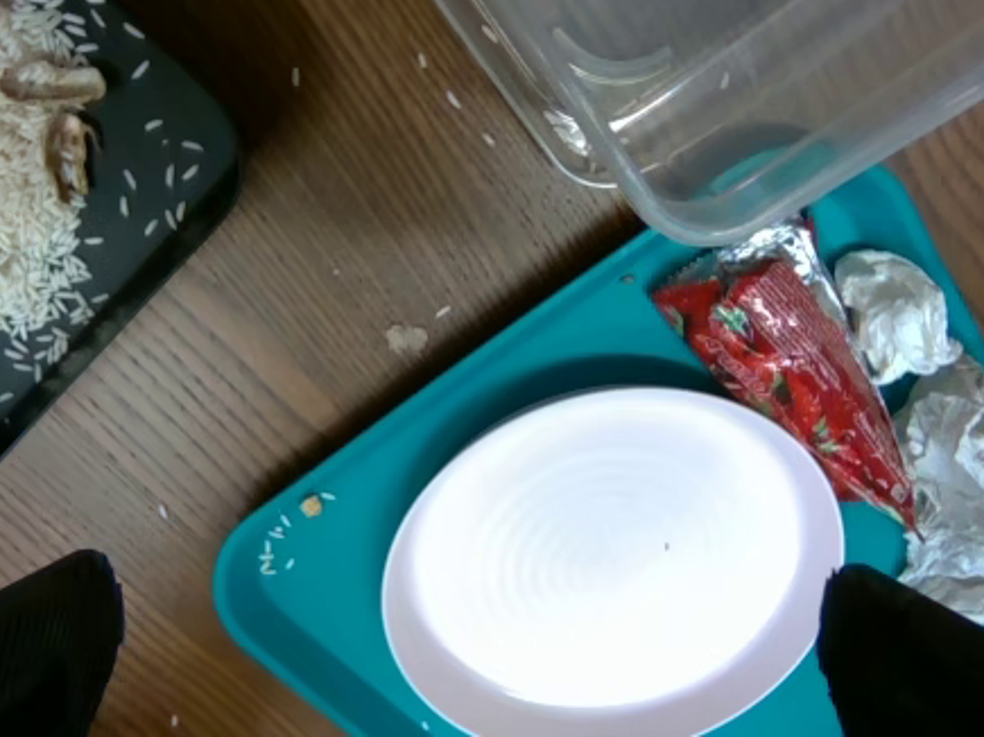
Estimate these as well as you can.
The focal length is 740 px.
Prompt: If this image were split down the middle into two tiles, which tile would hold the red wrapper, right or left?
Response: right

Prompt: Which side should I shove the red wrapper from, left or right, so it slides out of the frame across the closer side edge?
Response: left

